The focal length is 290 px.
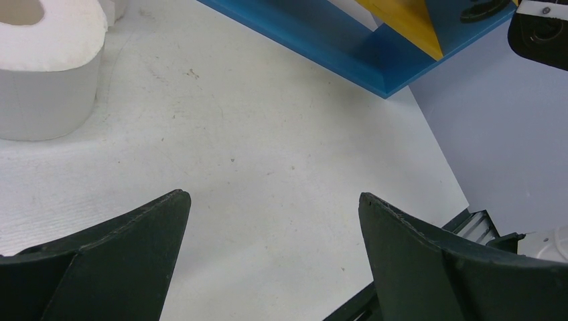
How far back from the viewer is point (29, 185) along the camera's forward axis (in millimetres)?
243

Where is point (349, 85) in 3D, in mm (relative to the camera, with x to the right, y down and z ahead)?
(137, -159, 587)

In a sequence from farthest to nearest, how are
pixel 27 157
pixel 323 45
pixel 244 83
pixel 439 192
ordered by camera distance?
1. pixel 439 192
2. pixel 323 45
3. pixel 244 83
4. pixel 27 157

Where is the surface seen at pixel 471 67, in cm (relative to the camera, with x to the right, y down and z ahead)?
(44.9, -23.0, 68.2)

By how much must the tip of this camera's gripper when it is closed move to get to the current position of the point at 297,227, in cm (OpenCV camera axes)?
(2.5, 6.6, 23.4)

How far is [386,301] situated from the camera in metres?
0.109

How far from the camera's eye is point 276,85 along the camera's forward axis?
0.465 meters

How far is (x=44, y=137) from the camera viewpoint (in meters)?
0.256

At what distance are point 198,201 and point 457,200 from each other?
23.92 inches

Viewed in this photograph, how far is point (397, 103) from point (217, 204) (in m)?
0.522

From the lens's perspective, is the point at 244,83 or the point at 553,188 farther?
the point at 553,188

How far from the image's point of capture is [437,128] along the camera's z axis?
758mm

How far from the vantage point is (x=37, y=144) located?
25.7 centimetres

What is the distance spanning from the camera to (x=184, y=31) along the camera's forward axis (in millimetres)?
400

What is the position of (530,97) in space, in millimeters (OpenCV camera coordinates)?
(527, -143, 609)

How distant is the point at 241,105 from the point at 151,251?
322mm

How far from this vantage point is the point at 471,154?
0.708 meters

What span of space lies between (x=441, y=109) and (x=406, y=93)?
4.37 inches

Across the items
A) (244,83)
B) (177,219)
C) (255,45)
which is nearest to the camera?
(177,219)

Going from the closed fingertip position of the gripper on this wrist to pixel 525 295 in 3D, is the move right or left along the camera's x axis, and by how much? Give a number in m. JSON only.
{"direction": "right", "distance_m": 0.047}

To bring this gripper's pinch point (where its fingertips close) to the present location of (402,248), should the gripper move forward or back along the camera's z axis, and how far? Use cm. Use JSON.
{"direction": "back", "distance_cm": 5.5}

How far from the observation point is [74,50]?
205mm

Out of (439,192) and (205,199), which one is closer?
(205,199)

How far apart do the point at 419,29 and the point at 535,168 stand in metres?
0.407

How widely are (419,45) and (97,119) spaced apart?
514 mm

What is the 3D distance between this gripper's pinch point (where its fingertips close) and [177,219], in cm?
4.7

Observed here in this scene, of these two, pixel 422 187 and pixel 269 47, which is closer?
pixel 269 47
